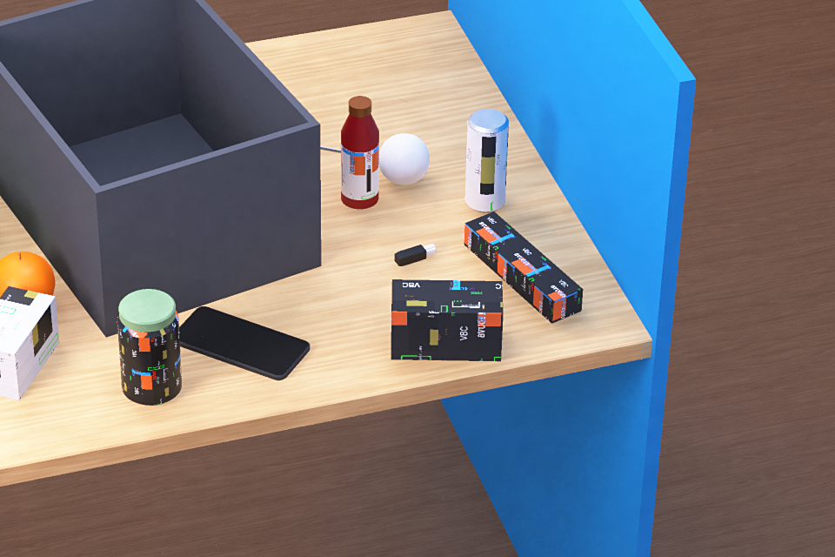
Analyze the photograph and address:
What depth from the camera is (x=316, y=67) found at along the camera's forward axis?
3.76 metres

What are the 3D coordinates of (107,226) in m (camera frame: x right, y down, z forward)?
(-0.370, -0.062, 3.181)

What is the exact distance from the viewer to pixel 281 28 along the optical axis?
520.4 centimetres

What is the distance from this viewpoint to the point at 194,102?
3.60m

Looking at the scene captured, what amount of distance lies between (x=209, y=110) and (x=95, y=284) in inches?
15.72

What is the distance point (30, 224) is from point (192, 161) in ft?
1.07

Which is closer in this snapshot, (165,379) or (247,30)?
(165,379)

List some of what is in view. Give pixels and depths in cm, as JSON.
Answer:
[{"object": "box", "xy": [446, 320], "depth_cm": 321.5}, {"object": "ball", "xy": [404, 158], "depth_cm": 349.3}]

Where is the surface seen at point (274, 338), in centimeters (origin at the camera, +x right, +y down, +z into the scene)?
(-17.6, 7.3, 327.1)

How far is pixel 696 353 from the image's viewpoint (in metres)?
4.44

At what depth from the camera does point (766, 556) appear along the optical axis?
13.329ft

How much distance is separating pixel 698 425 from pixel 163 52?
1198mm

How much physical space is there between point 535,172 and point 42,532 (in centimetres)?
103.8

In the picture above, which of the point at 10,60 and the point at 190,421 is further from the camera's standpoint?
the point at 10,60

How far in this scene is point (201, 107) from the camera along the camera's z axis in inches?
140.95

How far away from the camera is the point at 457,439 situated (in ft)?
13.98

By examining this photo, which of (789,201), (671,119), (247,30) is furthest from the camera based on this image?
(247,30)

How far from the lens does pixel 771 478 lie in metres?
4.20
